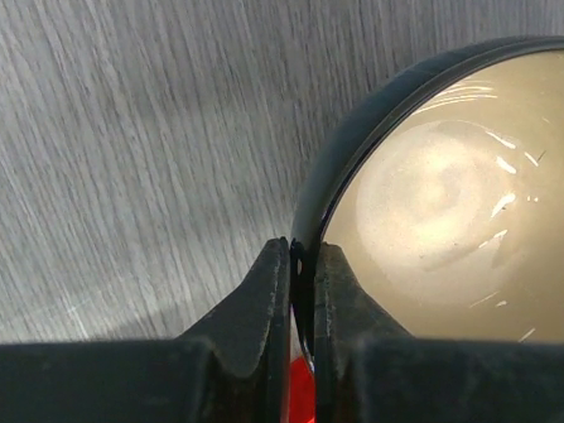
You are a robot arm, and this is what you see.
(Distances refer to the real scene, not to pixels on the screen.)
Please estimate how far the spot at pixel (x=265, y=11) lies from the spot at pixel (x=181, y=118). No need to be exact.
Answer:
4 centimetres.
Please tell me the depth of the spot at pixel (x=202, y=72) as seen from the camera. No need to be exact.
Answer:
17 centimetres.
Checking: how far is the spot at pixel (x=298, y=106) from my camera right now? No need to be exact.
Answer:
19 centimetres.
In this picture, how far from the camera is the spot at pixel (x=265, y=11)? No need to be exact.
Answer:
17 centimetres.
